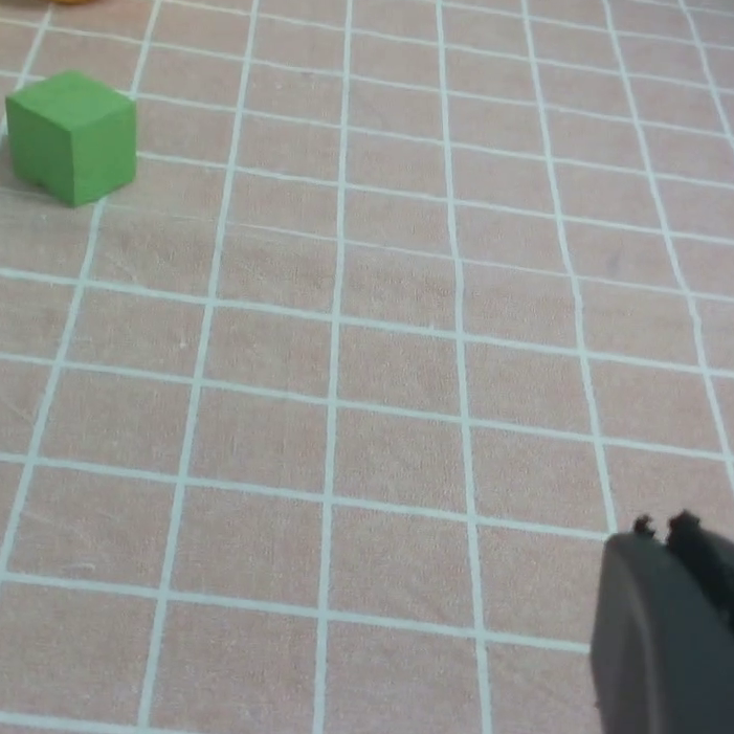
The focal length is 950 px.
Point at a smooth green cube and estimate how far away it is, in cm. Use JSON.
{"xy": [68, 114], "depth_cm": 34.7}
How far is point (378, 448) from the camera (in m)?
0.32
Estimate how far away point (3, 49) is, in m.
0.42
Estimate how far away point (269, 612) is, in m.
0.28
